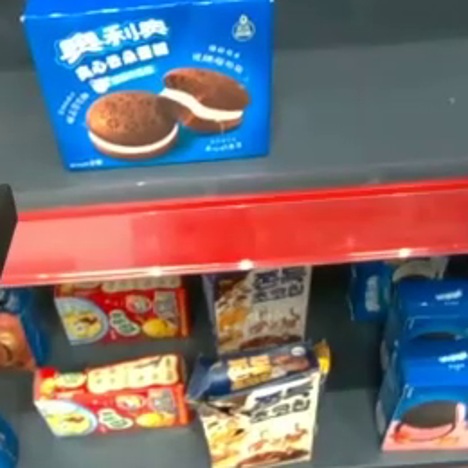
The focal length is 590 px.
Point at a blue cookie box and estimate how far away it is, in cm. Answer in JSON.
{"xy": [152, 6], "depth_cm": 23.7}
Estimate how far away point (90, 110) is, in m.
0.27
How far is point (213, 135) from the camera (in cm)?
28.4
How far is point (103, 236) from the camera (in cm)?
28.8
